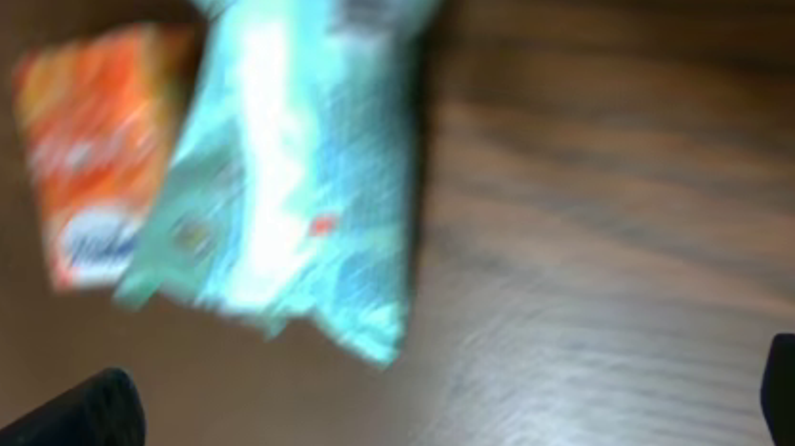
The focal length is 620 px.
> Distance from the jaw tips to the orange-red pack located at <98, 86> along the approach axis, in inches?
3.9 in
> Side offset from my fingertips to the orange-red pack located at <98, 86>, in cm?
9.6 cm left
